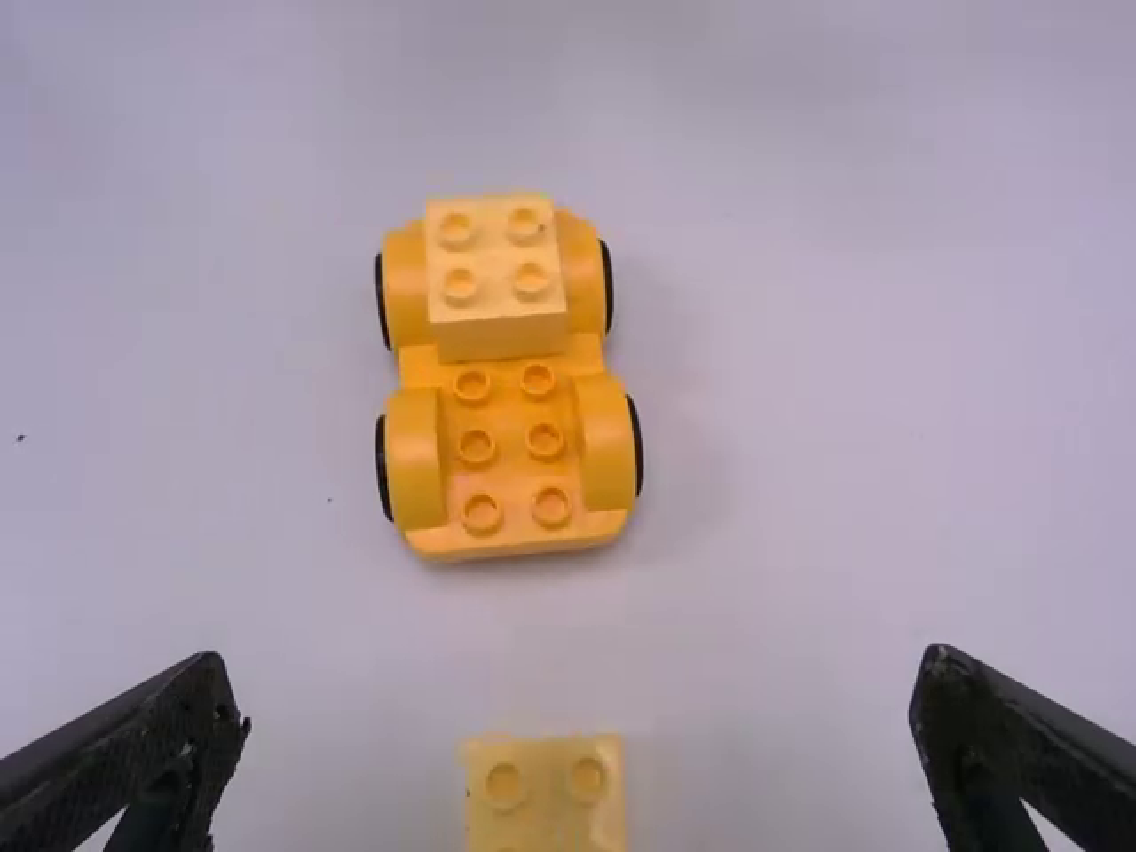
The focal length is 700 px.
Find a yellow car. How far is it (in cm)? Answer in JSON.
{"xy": [512, 405], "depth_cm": 16.9}
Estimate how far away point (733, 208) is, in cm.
22.7
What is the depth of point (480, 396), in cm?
16.5
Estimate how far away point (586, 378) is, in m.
0.17
